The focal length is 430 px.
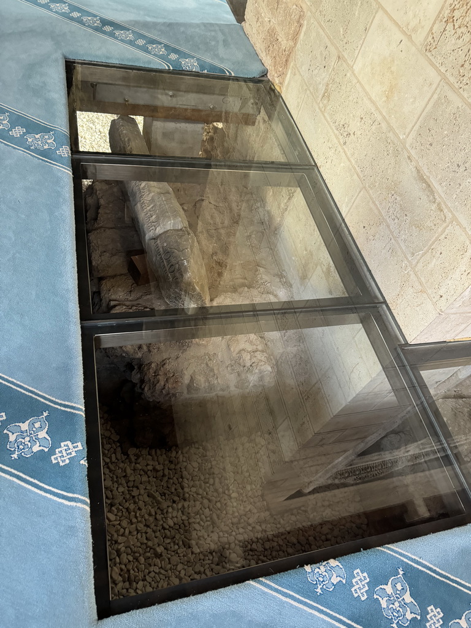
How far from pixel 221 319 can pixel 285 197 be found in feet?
2.23

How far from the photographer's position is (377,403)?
4.12ft

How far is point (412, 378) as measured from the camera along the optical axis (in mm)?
1191

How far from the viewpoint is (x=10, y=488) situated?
2.54 ft

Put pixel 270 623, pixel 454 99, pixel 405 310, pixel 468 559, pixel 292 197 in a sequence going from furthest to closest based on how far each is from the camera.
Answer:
1. pixel 292 197
2. pixel 405 310
3. pixel 454 99
4. pixel 468 559
5. pixel 270 623

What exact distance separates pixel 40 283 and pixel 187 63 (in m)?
1.40

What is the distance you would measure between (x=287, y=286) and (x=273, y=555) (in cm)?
82

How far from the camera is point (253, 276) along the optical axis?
1.41 metres

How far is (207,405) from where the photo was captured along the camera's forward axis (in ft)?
3.61

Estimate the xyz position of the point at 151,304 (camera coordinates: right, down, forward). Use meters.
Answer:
(-0.23, -0.03, 1.19)

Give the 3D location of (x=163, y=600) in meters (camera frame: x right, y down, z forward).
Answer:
(-0.12, 0.49, 0.74)

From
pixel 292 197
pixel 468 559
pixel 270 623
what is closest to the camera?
pixel 270 623

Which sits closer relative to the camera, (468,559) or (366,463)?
(468,559)

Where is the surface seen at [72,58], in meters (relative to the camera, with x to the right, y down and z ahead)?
(-0.68, -1.07, 1.81)

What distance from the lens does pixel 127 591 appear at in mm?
747

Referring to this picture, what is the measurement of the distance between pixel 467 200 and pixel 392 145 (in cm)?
34

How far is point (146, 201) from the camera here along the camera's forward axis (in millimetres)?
1414

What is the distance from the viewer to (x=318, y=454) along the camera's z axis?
113 cm

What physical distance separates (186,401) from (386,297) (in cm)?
70

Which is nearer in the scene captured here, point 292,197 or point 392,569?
point 392,569

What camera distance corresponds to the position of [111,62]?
1.85 metres

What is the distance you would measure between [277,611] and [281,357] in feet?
2.13
